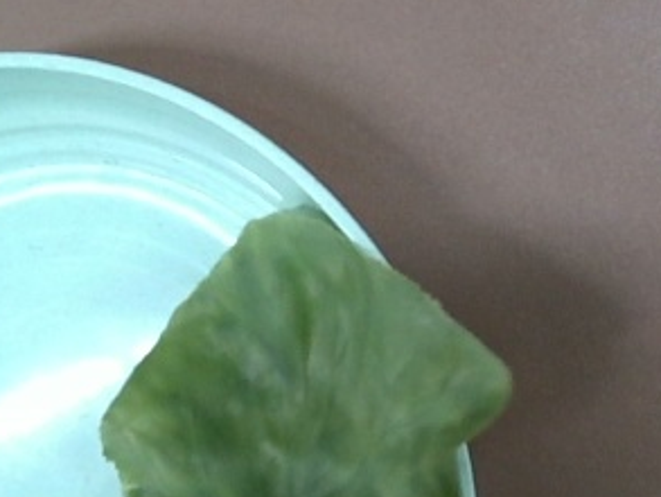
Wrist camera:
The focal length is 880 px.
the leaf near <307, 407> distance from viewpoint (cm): 16
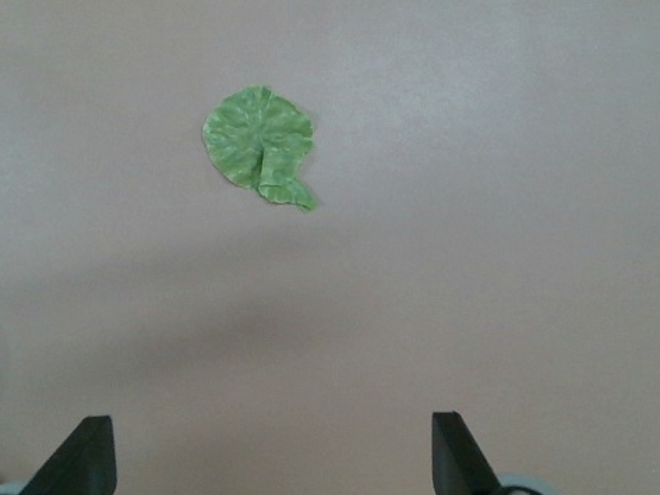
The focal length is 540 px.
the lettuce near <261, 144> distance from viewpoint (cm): 57
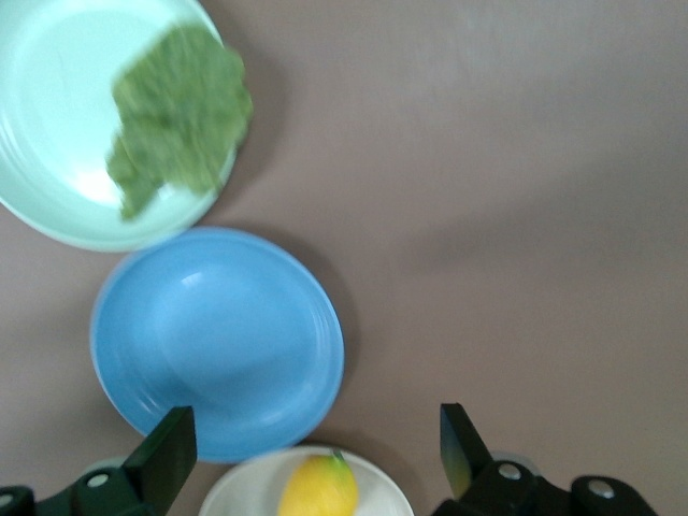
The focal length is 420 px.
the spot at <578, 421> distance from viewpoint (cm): 37
